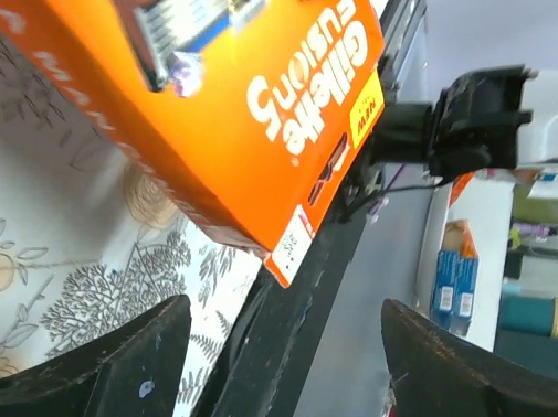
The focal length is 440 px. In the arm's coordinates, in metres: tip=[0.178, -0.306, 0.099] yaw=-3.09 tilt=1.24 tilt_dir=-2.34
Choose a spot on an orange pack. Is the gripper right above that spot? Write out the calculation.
Orange pack: pixel (239, 91)
Going straight down, the gripper lands at: (113, 282)
Offset right in the picture: about -0.030 m, ignoring height (the point only appears right of the landing spot because of the viewpoint)
Offset up in the picture: about 0.067 m
Picture right, in the arm's axes = (cos(yaw), sin(yaw)) = (cos(-3.09), sin(-3.09)) = (-0.999, -0.052)
Picture up, in the arm's axes = (-sin(yaw), cos(yaw)) = (0.052, -0.999)
Move = offset right * picture right + offset up * picture up = -0.030 * (-0.999, -0.052) + 0.067 * (0.052, -0.999) = (0.033, -0.065) m
New position = tip + move = (0.178, -0.306) + (0.033, -0.065) = (0.211, -0.371) m
Length of the move = sqrt(0.033^2 + (-0.065)^2) = 0.073 m
Lined up (within 0.02 m)? 0.073 >= 0.02, so no
